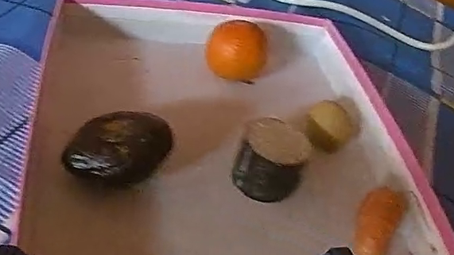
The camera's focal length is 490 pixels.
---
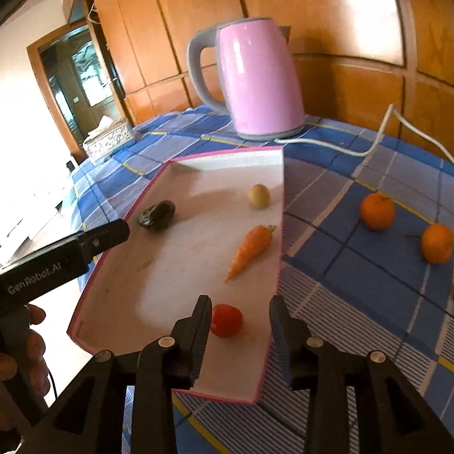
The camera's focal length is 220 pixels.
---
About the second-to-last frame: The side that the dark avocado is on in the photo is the left.
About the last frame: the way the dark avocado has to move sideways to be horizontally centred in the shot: right.
